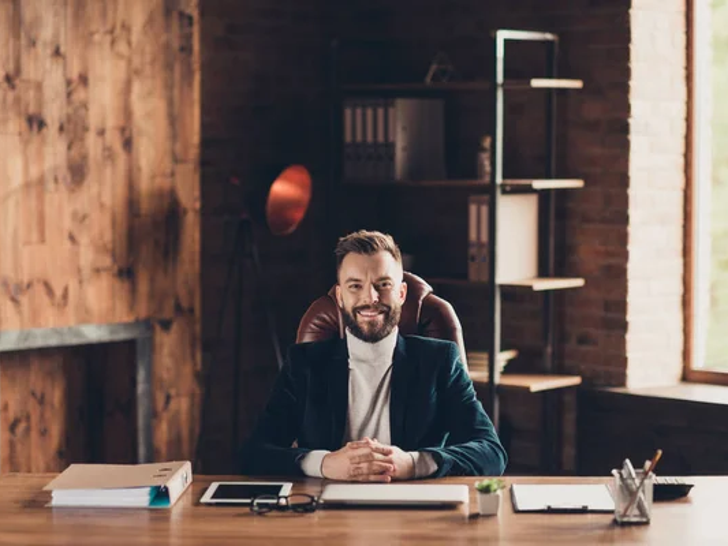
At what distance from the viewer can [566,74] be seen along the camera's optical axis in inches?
201

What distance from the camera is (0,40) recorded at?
4581 millimetres

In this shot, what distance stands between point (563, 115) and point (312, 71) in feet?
3.61

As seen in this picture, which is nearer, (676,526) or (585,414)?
(676,526)

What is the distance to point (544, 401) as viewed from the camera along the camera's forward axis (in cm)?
513

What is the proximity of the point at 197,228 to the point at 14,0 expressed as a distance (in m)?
1.16

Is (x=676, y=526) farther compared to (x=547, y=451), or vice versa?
(x=547, y=451)

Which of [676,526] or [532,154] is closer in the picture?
[676,526]

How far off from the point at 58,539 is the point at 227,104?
9.45 ft

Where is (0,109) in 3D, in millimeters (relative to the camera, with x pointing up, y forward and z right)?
(592, 4593, -1318)

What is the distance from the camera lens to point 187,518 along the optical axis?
110 inches

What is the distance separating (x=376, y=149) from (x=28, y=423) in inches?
69.2

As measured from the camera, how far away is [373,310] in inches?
131

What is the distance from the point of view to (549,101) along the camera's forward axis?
507cm

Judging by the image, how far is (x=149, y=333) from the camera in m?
5.06

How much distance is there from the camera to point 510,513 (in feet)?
9.25

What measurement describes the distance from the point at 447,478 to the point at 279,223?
6.83 ft

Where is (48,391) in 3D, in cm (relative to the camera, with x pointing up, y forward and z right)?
(-46, 496, -124)

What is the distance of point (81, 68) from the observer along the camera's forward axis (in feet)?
15.7

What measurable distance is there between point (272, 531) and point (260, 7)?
3.10 m

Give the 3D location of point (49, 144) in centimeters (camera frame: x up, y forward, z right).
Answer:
(48, 473, -117)
